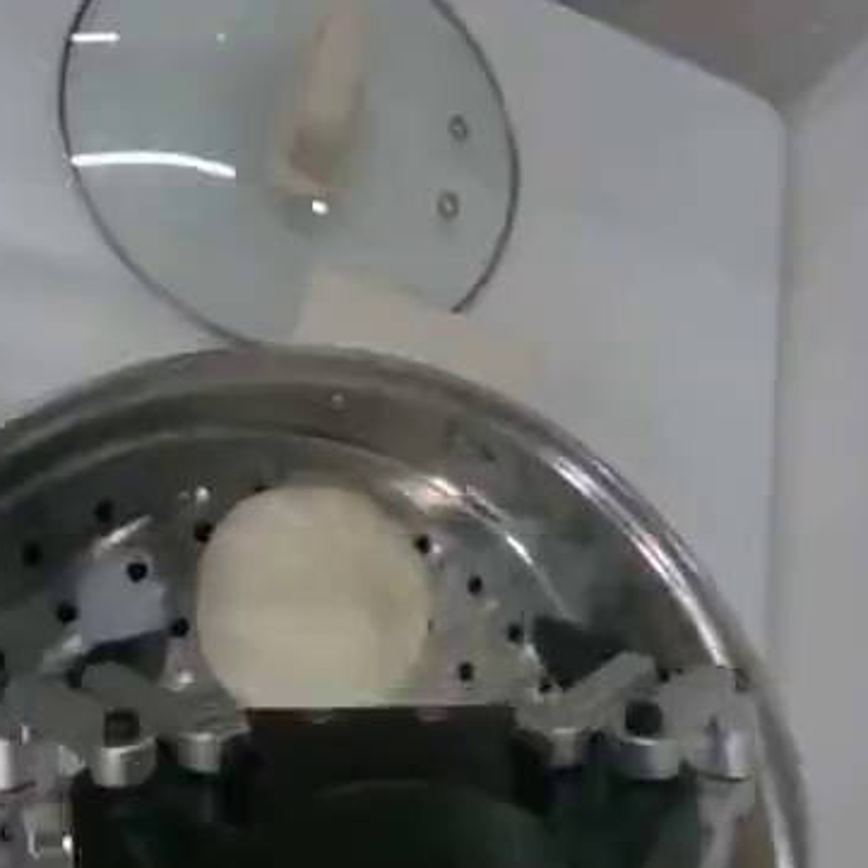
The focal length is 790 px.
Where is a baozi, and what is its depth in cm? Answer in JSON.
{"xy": [311, 597], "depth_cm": 21.9}
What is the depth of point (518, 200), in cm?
51.8
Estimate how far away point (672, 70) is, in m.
0.59
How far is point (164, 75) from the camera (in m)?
0.46
